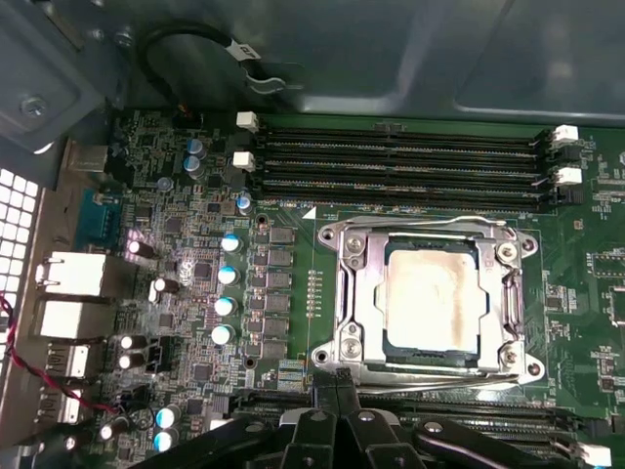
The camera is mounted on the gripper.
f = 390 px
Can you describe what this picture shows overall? It looks down into a metal computer case holding a green circuit board. A processor sits in a metal socket frame, with black memory slots above and below it and connectors and small components to the left. Dark gripper parts reach in from the bottom edge.
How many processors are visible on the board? There is one processor visible.
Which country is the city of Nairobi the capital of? Kenya
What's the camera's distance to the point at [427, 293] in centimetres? 17.0
